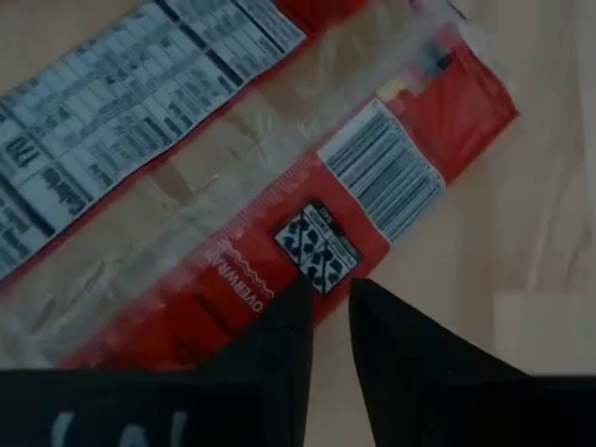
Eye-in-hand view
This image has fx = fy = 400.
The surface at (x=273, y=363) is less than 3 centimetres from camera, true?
No.
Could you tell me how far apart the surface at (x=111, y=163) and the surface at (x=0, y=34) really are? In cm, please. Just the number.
5
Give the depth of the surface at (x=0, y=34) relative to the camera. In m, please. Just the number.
0.11
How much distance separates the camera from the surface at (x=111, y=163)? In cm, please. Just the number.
11
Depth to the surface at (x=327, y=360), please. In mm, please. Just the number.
122
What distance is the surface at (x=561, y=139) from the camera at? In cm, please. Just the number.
16
